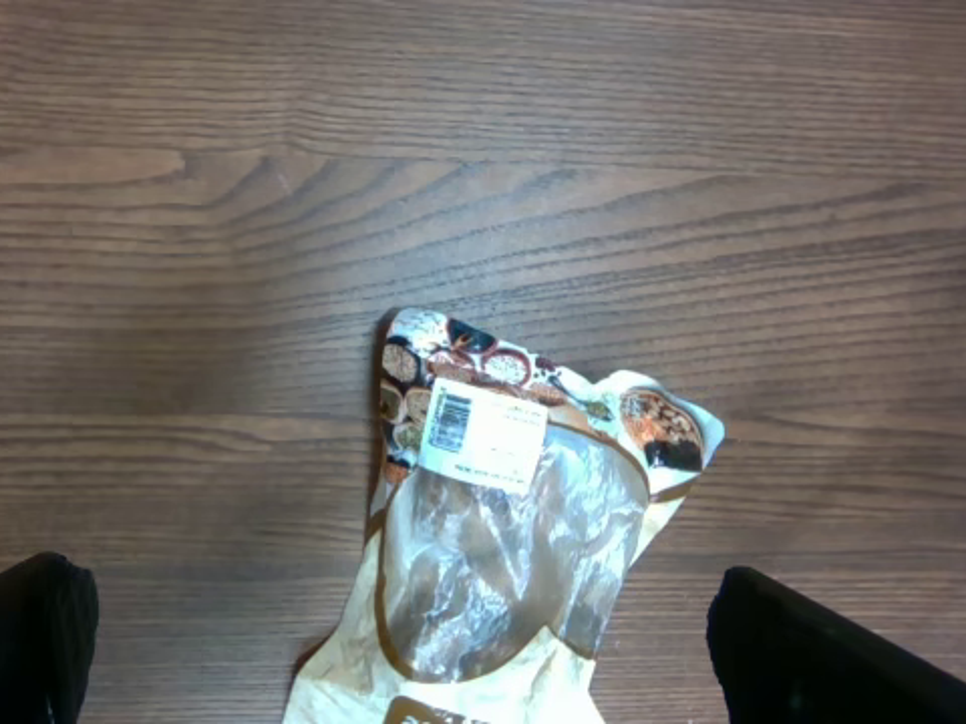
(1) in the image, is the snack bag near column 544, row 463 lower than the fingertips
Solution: no
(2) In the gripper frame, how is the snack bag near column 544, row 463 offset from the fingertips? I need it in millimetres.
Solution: 61 mm to the right, then 84 mm down, then 155 mm forward
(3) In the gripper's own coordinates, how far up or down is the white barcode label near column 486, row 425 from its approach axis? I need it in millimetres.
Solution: 69 mm down
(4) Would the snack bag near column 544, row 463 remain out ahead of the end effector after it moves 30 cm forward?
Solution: no
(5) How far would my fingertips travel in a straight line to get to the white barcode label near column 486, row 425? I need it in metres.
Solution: 0.180 m
